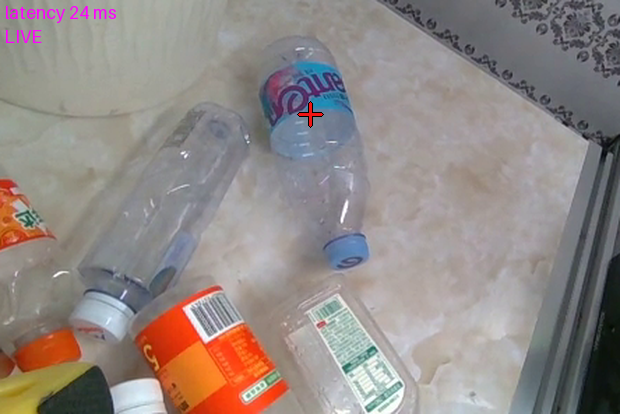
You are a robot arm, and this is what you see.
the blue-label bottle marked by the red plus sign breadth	0.069 m.
